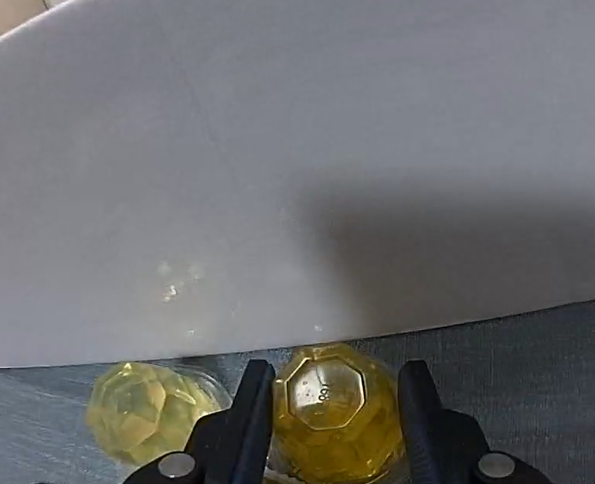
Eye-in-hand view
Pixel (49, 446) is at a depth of 149 mm.
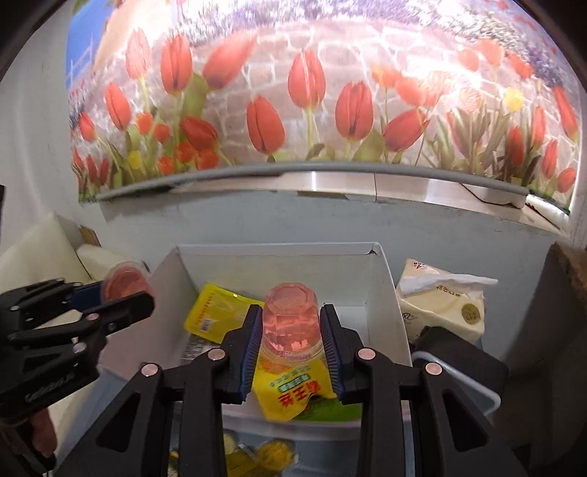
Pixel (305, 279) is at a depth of 305 mm.
